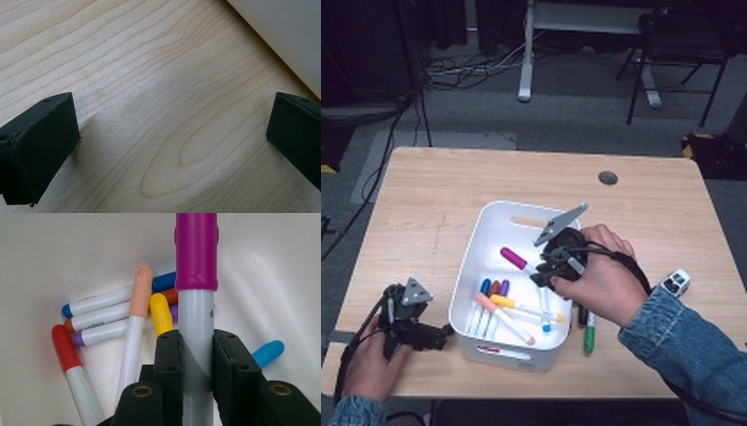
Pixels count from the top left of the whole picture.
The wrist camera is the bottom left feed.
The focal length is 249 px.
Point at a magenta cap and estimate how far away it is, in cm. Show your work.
Position in the image: (196, 243)
Edge pixels: (175, 243), (216, 243)
Size in the image = 216 - 175 = 41 px
Actual size ≈ 1.6 cm
Depth = focal length * actual size / size in the image = 249 * 1.6 / 41 = 9.7 cm
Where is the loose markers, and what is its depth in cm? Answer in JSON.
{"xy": [105, 317], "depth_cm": 23.1}
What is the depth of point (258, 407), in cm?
7.2
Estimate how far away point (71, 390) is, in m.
0.214
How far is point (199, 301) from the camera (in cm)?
9.6
